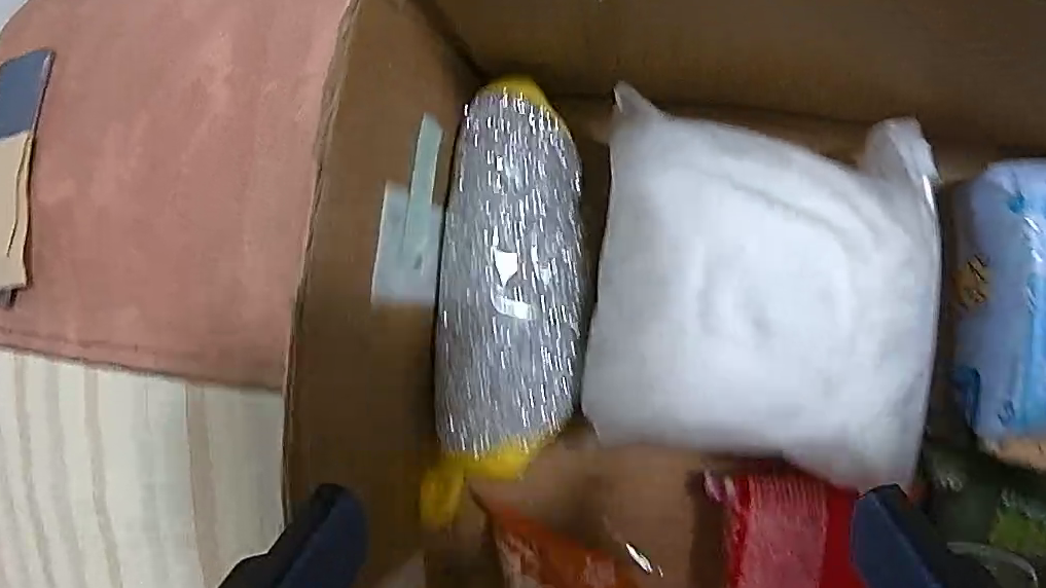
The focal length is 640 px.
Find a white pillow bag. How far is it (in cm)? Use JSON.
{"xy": [755, 291], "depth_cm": 16.1}
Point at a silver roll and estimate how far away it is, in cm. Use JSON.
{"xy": [509, 269], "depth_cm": 18.0}
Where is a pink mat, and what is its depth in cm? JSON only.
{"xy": [189, 146], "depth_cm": 24.1}
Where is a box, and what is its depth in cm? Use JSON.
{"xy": [355, 186], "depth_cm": 14.0}
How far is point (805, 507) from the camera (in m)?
0.194
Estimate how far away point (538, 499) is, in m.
0.224
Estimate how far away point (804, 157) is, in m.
0.169
